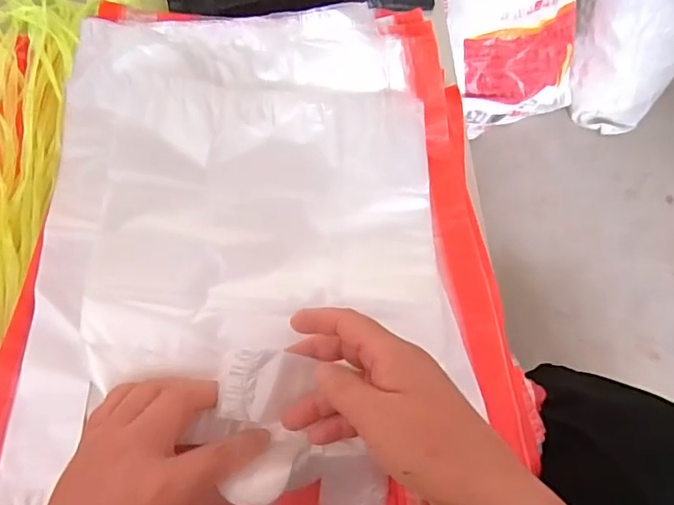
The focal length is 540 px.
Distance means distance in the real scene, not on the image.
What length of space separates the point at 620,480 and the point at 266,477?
24.3 centimetres

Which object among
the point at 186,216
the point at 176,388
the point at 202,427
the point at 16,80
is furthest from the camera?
the point at 16,80

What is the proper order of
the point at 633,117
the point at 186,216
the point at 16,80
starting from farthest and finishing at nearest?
1. the point at 633,117
2. the point at 16,80
3. the point at 186,216

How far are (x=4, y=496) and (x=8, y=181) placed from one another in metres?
0.281

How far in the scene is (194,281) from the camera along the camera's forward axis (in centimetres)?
40.1

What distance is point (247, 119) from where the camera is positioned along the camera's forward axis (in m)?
0.448

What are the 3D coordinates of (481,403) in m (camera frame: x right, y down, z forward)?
(0.101, 0.107, 0.396)

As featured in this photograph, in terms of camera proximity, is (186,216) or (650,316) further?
(650,316)

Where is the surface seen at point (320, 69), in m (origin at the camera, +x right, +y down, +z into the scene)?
(-0.015, -0.161, 0.463)

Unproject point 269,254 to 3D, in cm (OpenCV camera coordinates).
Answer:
(-5.5, 0.1, 42.2)

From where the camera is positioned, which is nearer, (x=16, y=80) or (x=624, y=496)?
(x=624, y=496)

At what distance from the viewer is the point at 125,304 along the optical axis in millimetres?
382

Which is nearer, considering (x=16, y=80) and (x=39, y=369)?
(x=39, y=369)

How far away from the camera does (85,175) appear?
0.409 metres

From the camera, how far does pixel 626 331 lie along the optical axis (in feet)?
3.498

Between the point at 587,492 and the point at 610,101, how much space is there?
3.429ft

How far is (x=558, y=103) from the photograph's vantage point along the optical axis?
1199mm

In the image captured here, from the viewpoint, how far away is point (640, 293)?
1086mm

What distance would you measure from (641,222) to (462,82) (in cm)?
45.6

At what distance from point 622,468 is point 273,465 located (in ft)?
0.789

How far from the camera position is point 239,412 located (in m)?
0.339

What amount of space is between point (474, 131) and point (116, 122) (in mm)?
893

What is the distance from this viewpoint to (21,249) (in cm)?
45.3
